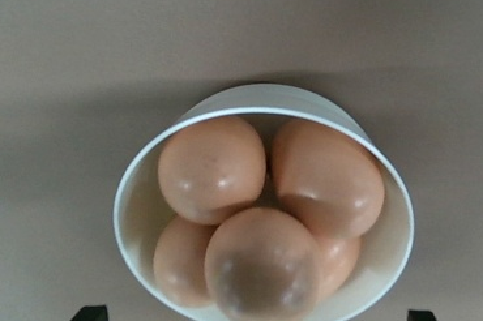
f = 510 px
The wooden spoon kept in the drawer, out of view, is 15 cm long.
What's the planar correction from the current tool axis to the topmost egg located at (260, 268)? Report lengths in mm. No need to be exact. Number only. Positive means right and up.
(-1, +12)
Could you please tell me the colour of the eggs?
Light brown
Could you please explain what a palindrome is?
A palindrome is a word or phrase that reads the same forwards and backwards.
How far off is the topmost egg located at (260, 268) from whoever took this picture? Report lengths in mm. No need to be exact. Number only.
176
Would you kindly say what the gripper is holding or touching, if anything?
The gripper doesn't appear to be holding or touching anything.
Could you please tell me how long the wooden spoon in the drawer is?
15 cm
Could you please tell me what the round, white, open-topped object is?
It is a bowl or tub.
